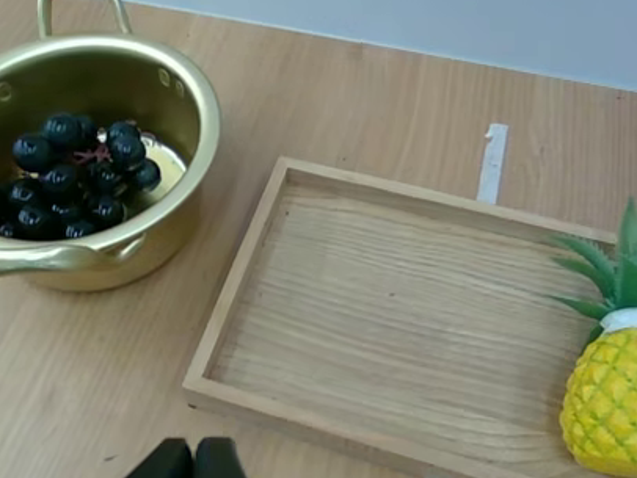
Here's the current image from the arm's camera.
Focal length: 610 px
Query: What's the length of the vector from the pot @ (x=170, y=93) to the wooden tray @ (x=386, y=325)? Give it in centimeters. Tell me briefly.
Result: Around 19.1 cm.
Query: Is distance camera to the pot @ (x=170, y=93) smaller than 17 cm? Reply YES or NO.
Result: NO
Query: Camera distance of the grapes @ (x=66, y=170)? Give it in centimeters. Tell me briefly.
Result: 32.0 cm from the camera.
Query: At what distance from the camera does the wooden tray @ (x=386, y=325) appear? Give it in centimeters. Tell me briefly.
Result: Roughly 33.3 cm from the viewpoint.
